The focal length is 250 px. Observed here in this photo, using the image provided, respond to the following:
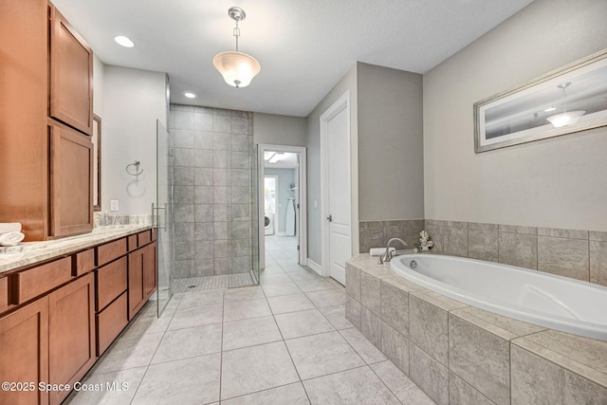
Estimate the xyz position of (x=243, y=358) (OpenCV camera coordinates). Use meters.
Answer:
(-0.43, 1.12, 1.79)

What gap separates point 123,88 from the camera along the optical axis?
2.78 m

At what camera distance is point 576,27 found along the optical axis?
1.70 meters

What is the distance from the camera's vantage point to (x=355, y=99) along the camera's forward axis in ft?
9.04

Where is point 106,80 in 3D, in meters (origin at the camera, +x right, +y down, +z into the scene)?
(-2.17, -1.35, 2.73)

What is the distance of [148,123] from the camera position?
2.81 metres

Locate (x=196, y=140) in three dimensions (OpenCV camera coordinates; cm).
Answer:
(-163, -94, 380)

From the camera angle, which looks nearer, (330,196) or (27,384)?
(27,384)

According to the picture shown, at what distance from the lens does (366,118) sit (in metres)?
2.75

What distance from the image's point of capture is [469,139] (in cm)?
245

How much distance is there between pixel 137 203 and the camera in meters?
2.76

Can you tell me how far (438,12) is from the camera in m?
2.03

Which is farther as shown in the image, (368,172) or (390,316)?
(368,172)

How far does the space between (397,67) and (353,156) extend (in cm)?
117

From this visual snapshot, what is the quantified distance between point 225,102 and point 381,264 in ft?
10.4

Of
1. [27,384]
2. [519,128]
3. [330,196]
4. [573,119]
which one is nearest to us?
[27,384]

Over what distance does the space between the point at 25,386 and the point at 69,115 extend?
5.30ft

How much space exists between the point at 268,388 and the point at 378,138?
2493mm

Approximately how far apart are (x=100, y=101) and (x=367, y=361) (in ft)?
11.5

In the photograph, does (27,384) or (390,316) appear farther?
(390,316)

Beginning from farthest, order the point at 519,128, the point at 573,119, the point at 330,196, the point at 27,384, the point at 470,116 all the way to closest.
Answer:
the point at 330,196 → the point at 470,116 → the point at 519,128 → the point at 573,119 → the point at 27,384

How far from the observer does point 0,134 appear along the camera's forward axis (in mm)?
1500

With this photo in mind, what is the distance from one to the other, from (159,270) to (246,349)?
4.97 ft
